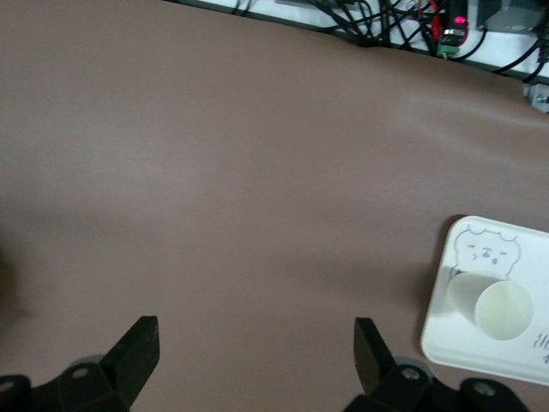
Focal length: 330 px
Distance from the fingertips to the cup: 37.9 cm.
